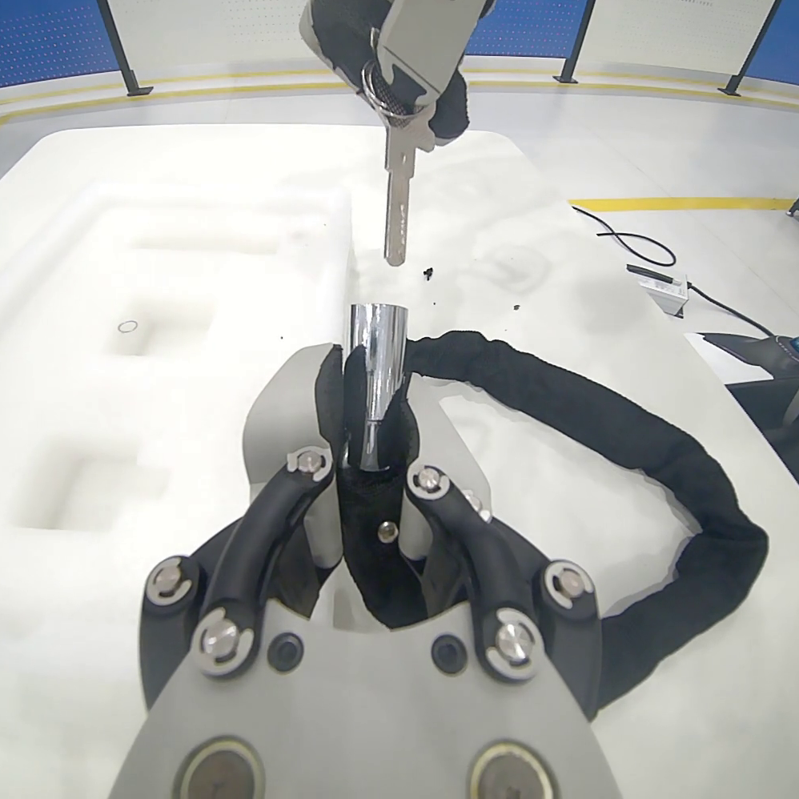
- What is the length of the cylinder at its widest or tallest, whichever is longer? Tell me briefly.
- Estimated 51 millimetres.
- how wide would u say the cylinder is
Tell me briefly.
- roughly 17 millimetres
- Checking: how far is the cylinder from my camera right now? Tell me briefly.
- 117 millimetres from the camera.
